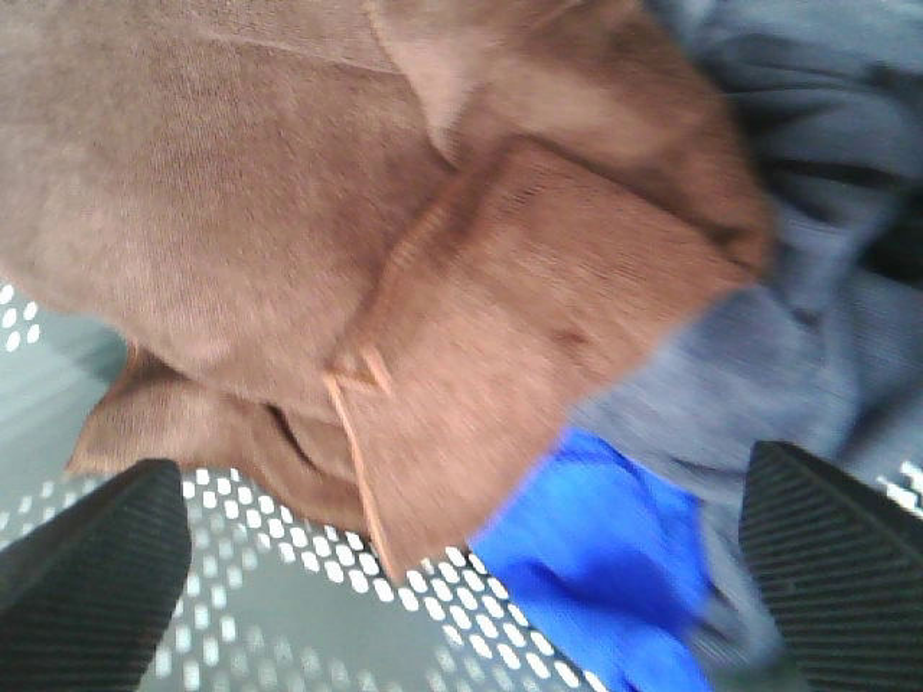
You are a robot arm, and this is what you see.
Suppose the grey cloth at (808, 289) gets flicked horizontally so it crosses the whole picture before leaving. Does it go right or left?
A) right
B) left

B)

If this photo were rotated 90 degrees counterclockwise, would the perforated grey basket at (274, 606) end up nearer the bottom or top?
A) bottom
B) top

A)

